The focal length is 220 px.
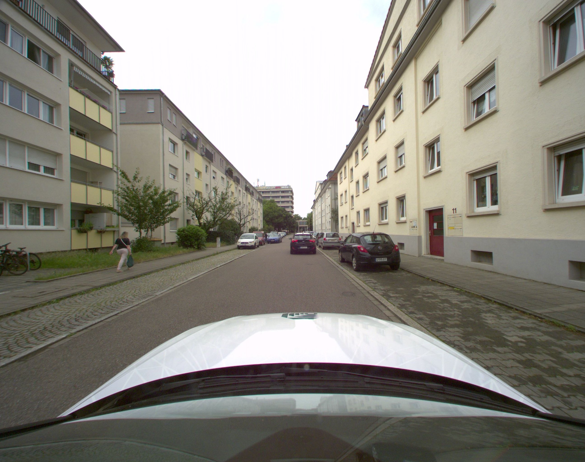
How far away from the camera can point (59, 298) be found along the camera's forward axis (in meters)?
5.47

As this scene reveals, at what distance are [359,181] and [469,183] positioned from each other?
1405 centimetres

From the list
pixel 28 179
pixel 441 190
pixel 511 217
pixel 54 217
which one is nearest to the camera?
pixel 511 217

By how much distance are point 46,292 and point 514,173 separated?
521 inches

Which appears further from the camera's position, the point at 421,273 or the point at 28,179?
the point at 28,179

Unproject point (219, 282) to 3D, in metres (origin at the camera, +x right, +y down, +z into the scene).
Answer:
(-2.44, 1.67, 6.97)

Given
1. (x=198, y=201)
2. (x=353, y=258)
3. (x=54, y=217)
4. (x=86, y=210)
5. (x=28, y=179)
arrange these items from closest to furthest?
(x=353, y=258) → (x=28, y=179) → (x=54, y=217) → (x=86, y=210) → (x=198, y=201)

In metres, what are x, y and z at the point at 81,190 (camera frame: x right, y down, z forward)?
(-13.20, -2.40, 13.40)

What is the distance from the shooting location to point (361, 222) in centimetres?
2100

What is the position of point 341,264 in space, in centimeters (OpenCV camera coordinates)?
(210, 162, 1022)

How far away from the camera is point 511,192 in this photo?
20.3 ft

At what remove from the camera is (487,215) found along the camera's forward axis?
22.9 feet

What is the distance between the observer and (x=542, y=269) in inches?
211

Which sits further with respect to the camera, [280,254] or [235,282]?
[280,254]

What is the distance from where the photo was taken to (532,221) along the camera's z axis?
18.6ft

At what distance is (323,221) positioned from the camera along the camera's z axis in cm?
5019

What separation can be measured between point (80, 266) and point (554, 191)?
16.4 meters

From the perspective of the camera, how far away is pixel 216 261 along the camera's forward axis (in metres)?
12.2

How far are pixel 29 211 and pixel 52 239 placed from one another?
1.60m

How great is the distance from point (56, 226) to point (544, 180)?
20.7 meters

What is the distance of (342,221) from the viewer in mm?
30422

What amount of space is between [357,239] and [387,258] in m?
1.26
